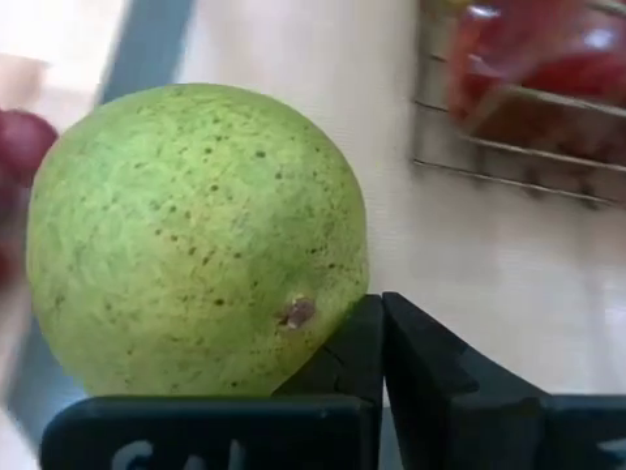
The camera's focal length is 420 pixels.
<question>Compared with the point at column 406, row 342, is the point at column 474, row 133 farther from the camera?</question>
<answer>Yes.</answer>
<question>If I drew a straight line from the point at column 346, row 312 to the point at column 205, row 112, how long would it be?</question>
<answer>5.4 cm or so.</answer>
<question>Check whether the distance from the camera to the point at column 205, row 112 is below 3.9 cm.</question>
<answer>No.</answer>
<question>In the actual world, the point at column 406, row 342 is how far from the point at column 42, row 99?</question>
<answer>About 15.9 cm apart.</answer>
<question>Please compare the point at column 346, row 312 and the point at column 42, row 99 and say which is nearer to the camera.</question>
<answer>The point at column 346, row 312 sits closer.</answer>
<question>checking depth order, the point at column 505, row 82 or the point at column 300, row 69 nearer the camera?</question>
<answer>The point at column 505, row 82 is closest.</answer>
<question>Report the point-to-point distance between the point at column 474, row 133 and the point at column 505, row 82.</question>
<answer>Approximately 2.7 cm.</answer>
